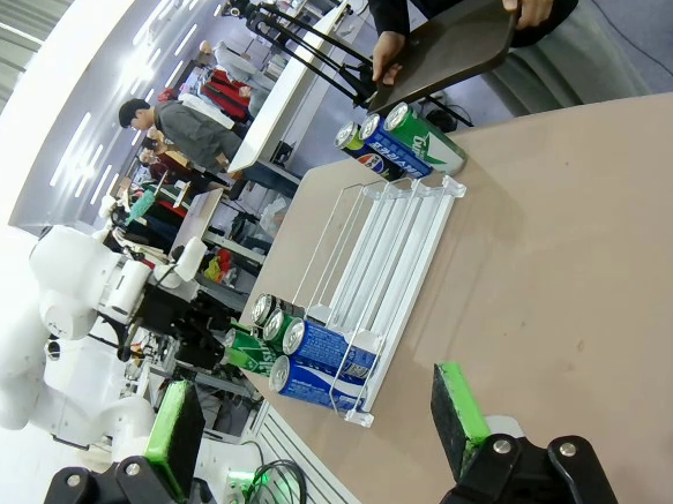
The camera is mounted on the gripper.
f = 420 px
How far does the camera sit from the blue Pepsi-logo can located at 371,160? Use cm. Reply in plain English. 74.1 cm.
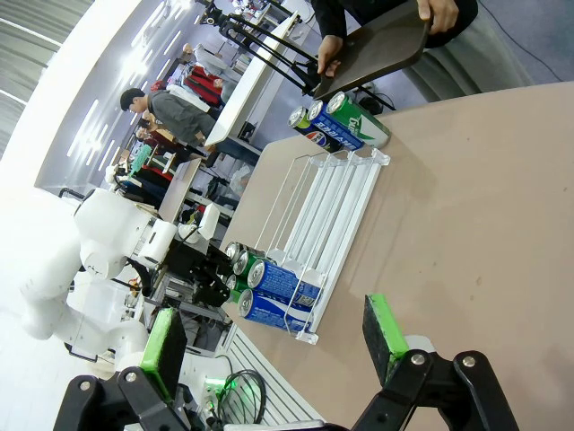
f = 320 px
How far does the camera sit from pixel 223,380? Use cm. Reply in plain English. 99.9 cm.
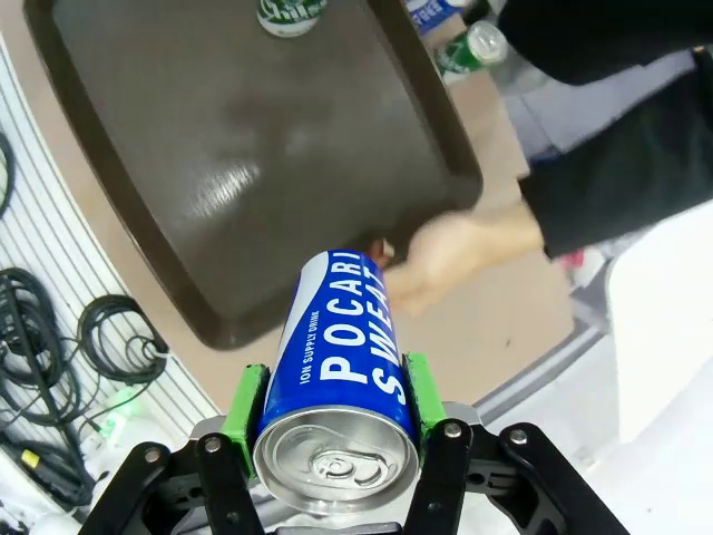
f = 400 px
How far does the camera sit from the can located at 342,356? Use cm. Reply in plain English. 12.2 cm.
